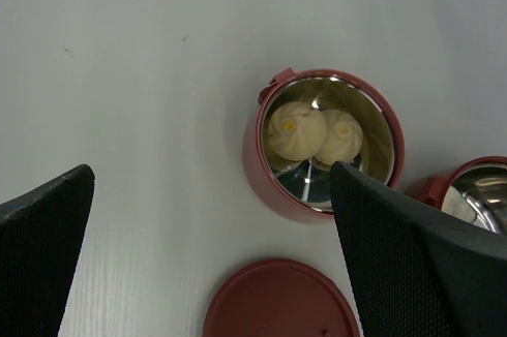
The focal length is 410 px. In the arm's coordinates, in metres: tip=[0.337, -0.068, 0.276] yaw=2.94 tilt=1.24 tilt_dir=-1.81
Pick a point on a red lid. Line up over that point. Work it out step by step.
Red lid: pixel (278, 310)
Spot straight below the gripper: (181, 234)
Error right in the image ≈ 0.092 m
Error up in the image ≈ -0.070 m
Image right, in the arm's axes = (cos(yaw), sin(yaw)) = (cos(2.94), sin(2.94)) = (-0.980, 0.200)
Image up, in the arm's axes = (-sin(yaw), cos(yaw)) = (-0.200, -0.980)
Move = error right × image right + error up × image up = 0.092 × (-0.980, 0.200) + (-0.070) × (-0.200, -0.980) = (-0.076, 0.087) m
Target = tip + move = (0.337, -0.068) + (-0.076, 0.087) = (0.261, 0.019) m
Length of the move = √((-0.076)² + 0.087²) = 0.116 m
Lined up before moving (within 0.02 m)? 0.116 ≥ 0.02, so no
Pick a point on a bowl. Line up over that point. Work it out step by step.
Bowl: pixel (303, 181)
Spot straight below the gripper: (181, 234)
Error right in the image ≈ 0.124 m
Error up in the image ≈ 0.053 m
Image right, in the arm's axes = (cos(yaw), sin(yaw)) = (cos(2.94), sin(2.94)) = (-0.980, 0.200)
Image up, in the arm's axes = (-sin(yaw), cos(yaw)) = (-0.200, -0.980)
Move = error right × image right + error up × image up = 0.124 × (-0.980, 0.200) + 0.053 × (-0.200, -0.980) = (-0.132, -0.027) m
Target = tip + move = (0.337, -0.068) + (-0.132, -0.027) = (0.205, -0.095) m
Length of the move = √((-0.132)² + (-0.027)²) = 0.135 m
Lined up before moving (within 0.02 m)? 0.135 ≥ 0.02, so no
